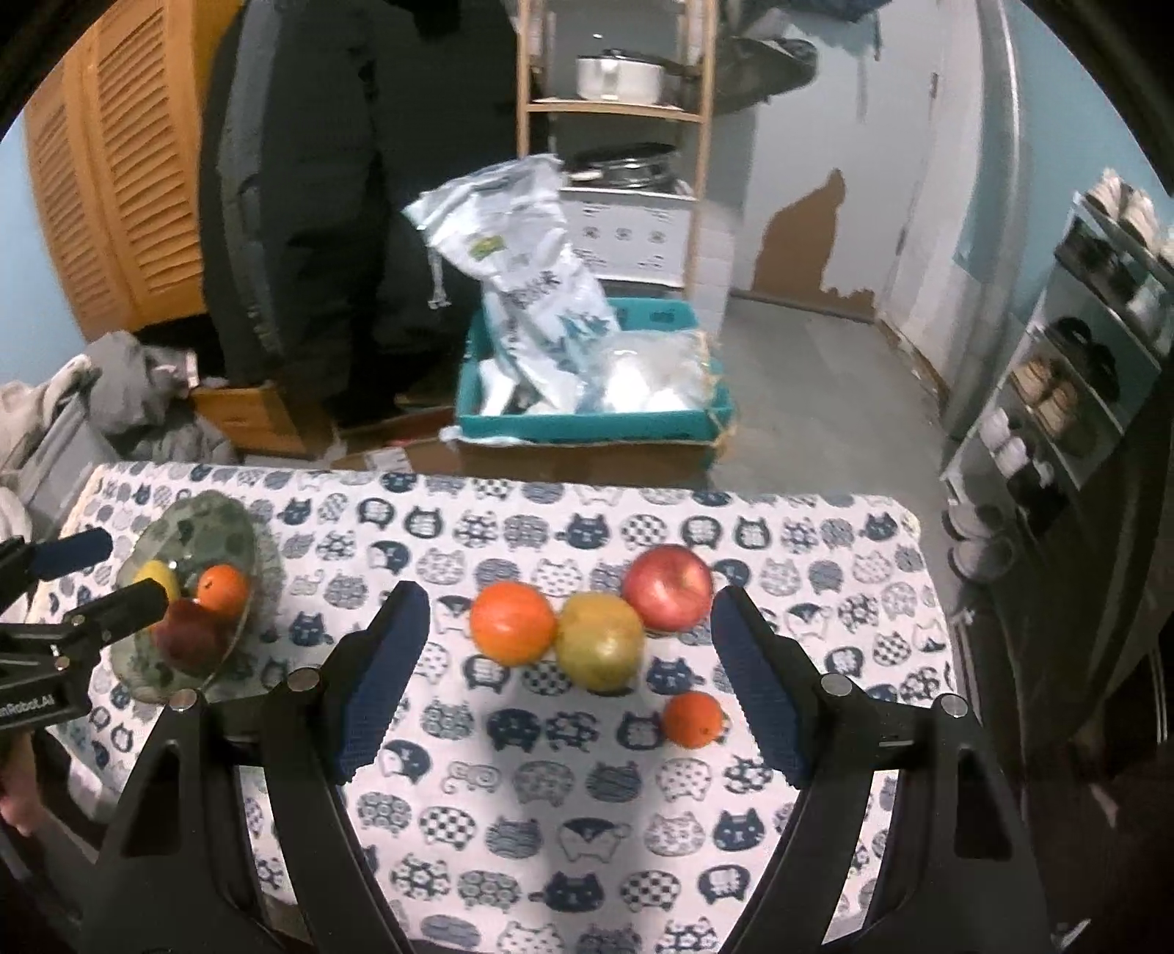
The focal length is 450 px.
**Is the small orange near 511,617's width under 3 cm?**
no

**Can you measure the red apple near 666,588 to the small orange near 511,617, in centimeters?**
Best guess: 11.5 cm.

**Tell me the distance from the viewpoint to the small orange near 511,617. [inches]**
12.3 in.

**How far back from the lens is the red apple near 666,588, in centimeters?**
The camera is 32.1 cm from the red apple near 666,588.

